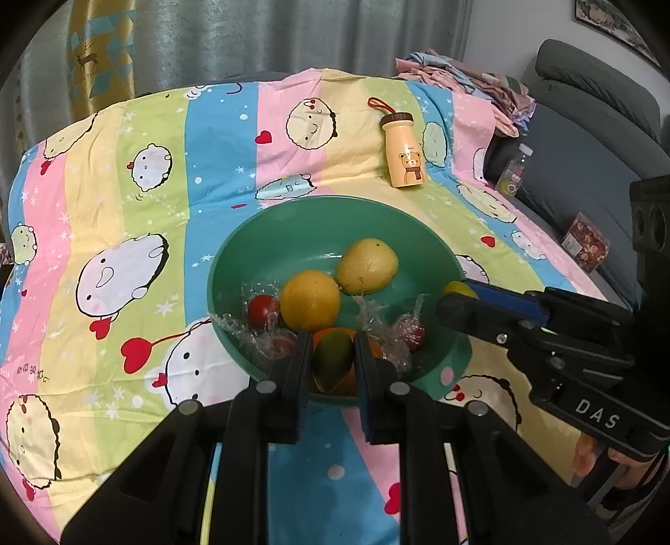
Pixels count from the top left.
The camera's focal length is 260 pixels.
Q: Planning a pinch grasp on the yellow pear-like fruit: how wide is it (centimeters)?
A: The real width of the yellow pear-like fruit is roughly 5.4 centimeters.
Q: When you look at this picture and think about how far things are from the camera, which would you say is nearer, the green bowl or the small green mango?
A: In the comparison between the green bowl and the small green mango, the closer to the camera is the small green mango.
Q: nearer the camera? the yellow bear-print bottle or the yellow pear-like fruit
A: Between the yellow bear-print bottle and the yellow pear-like fruit, the one more in the foreground is the yellow pear-like fruit.
